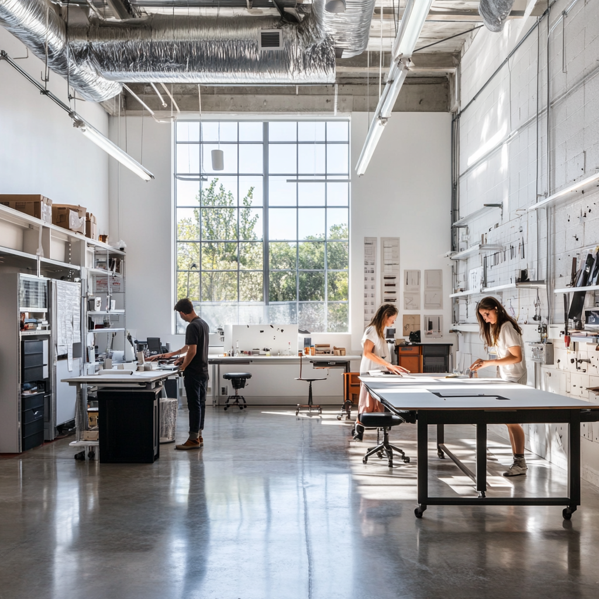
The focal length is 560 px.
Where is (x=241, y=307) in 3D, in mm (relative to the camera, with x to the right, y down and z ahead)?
(-1009, 149, 9789)

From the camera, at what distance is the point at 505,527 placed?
11.9 ft

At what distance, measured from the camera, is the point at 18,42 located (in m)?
6.63

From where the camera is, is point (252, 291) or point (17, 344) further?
point (252, 291)

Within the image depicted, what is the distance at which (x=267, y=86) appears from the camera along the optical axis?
964cm

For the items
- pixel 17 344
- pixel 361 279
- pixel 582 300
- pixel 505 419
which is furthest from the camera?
pixel 361 279

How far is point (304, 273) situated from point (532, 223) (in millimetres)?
4523

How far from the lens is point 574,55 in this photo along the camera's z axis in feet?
16.6

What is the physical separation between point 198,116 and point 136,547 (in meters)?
7.98

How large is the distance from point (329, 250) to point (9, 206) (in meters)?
5.25

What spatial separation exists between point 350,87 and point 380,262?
3.09m

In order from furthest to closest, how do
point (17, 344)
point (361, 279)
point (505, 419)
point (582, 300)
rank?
point (361, 279)
point (17, 344)
point (582, 300)
point (505, 419)

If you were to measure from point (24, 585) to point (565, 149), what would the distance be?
17.6 feet

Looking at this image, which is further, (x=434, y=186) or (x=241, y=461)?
(x=434, y=186)

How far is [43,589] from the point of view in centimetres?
276

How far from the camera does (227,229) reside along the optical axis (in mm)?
9875

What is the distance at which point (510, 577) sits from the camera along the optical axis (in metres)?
2.89

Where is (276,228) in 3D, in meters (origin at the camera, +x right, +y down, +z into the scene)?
(-0.40, -1.25, 9.87)

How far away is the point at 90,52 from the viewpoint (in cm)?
589

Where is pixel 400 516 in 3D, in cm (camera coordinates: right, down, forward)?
(69, 148, 380)

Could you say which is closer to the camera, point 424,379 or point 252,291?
point 424,379

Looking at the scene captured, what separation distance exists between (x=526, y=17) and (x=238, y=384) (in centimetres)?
612

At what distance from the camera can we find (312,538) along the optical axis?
3.39 meters
